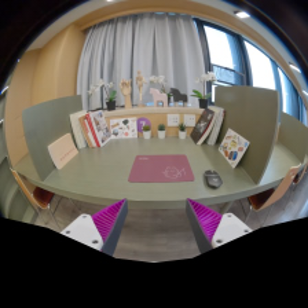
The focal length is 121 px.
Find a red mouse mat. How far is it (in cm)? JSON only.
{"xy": [162, 168], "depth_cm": 52.3}
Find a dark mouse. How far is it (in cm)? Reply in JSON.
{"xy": [212, 179], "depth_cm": 39.8}
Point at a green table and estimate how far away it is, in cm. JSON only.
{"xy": [83, 176], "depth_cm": 48.3}
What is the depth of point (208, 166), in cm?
51.5
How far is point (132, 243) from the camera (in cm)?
79.3
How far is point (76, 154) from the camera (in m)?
0.691
